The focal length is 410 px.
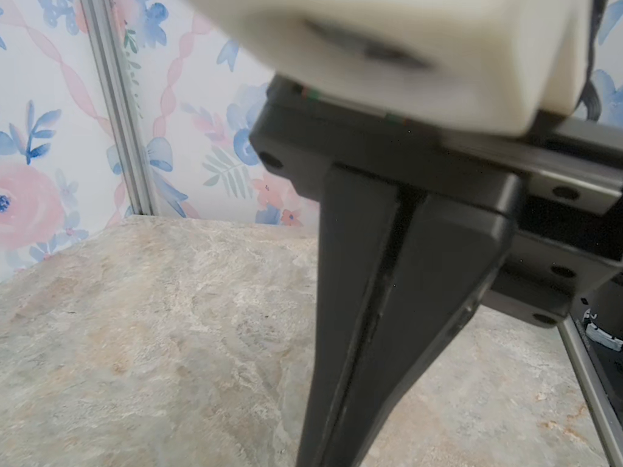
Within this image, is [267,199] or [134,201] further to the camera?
[134,201]

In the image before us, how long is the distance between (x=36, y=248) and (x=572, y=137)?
0.755 meters

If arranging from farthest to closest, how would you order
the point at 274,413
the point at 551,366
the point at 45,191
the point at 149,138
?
the point at 149,138, the point at 45,191, the point at 551,366, the point at 274,413

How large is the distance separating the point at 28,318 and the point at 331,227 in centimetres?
52.5

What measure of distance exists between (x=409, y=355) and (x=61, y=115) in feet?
2.570

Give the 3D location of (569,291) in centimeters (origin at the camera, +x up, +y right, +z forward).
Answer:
(-1.7, 7.9, 11.9)

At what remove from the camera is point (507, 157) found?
0.307ft

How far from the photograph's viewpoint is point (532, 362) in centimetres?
36.6

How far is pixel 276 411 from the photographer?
333mm

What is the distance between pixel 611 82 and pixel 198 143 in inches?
26.66

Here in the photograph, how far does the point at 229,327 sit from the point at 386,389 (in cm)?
37.9

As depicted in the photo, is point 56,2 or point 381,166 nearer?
point 381,166

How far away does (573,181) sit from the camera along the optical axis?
0.089 meters

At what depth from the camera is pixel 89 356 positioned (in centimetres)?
42.1

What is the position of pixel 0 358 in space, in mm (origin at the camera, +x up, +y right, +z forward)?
(-121, -314, 425)

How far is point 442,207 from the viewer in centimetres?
9.1

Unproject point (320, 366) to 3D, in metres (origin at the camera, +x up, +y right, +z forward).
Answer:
(-0.031, 0.002, 0.099)

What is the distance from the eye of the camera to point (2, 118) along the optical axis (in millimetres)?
625

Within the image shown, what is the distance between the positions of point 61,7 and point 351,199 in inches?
31.73

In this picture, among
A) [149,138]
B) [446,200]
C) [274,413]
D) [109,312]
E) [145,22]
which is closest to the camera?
[446,200]

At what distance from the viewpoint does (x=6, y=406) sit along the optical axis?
363mm

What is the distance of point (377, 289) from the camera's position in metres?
0.099

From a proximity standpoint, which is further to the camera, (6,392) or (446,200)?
(6,392)
